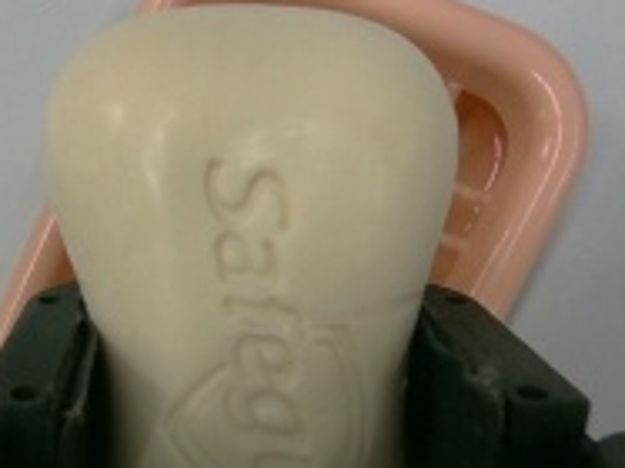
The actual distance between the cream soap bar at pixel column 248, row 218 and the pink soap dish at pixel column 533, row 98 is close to 7.5 cm.
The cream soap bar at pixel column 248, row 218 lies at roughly 7.7 cm from the camera.
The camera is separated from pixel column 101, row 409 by 8.3 cm.
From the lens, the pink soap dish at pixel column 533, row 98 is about 13.4 cm away.
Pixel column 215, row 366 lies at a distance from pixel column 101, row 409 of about 1.7 cm.
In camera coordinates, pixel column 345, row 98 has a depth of 8.1 cm.
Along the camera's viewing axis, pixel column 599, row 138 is 16.2 cm out.
